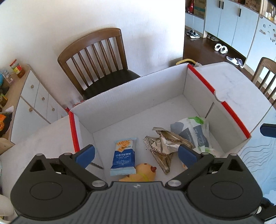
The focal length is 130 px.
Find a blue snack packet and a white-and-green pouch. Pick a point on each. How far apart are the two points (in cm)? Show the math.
Blue snack packet: at (123, 157), depth: about 24.3 cm
White-and-green pouch: at (195, 132), depth: about 23.8 cm
Gap in the image plane: about 15.0 cm
Depth gap = 24.3 - 23.8 = 0.5 cm
Distance = sqrt(gap in the image plane^2 + depth gap^2) = sqrt(15.0^2 + 0.5^2) = 15.0 cm
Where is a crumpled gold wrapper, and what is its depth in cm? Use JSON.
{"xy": [164, 148], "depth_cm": 23.1}
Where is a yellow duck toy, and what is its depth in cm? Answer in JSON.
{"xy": [143, 174], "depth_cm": 21.7}
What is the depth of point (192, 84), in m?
0.282
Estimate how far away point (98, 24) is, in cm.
67.7
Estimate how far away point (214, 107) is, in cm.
23.5
